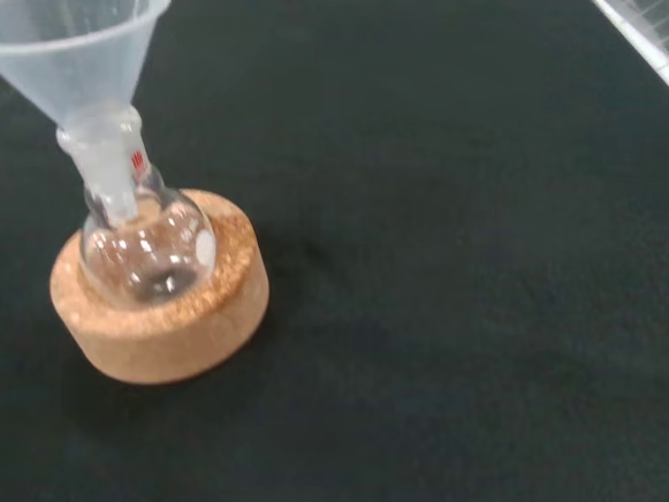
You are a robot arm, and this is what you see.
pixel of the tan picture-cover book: Not visible.
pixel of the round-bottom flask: (144, 246)
